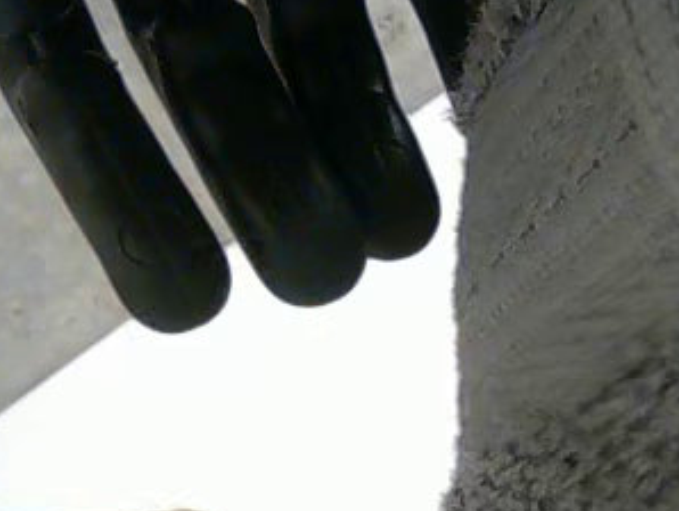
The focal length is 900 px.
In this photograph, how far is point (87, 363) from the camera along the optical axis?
632mm

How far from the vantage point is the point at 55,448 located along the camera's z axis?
522 millimetres

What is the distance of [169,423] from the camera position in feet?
1.538

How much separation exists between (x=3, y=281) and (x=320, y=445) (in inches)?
13.95

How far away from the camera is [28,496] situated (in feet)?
1.588

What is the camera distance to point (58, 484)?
0.475 m

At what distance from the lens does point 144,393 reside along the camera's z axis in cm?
52.4

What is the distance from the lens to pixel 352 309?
46.9 cm

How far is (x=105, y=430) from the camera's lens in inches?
19.92

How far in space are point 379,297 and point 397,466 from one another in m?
0.147

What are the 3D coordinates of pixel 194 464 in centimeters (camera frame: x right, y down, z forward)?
(-6.6, 9.6, 41.1)

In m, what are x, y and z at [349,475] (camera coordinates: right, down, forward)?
(0.004, 0.084, 0.338)

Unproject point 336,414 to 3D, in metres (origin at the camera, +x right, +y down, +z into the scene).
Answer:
(-0.001, 0.068, 0.383)

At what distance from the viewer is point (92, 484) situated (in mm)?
449
